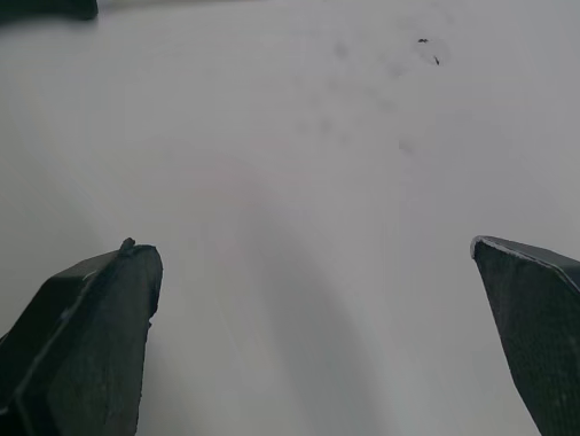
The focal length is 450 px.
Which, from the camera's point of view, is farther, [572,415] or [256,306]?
[256,306]

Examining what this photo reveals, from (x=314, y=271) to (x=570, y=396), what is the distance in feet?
0.260

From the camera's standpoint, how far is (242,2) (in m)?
0.170

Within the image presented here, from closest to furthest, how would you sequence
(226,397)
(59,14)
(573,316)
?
(573,316), (226,397), (59,14)

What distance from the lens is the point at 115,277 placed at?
0.246 ft

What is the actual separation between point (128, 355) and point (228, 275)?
0.054 meters

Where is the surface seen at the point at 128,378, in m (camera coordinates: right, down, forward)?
(-0.028, 0.028, 0.078)

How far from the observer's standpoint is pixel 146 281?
0.092 meters

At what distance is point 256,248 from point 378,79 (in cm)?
8.8

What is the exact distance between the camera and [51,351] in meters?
0.057

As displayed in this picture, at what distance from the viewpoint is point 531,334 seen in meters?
0.078

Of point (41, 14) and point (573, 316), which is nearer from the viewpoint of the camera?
point (573, 316)

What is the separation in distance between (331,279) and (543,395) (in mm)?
71

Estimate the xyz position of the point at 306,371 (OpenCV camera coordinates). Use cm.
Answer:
(0.4, 4.3, 12.6)

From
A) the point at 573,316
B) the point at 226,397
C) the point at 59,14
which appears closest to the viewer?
the point at 573,316

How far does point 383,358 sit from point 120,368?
81 millimetres

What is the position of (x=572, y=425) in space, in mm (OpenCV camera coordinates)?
(42, 31, 67)

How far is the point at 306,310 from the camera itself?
0.435ft

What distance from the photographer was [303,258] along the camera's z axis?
0.139 m

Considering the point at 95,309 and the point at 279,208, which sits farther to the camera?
the point at 279,208

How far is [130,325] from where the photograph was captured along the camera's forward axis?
8.0 centimetres

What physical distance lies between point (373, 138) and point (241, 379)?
96mm

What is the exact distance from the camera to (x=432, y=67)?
0.181 metres
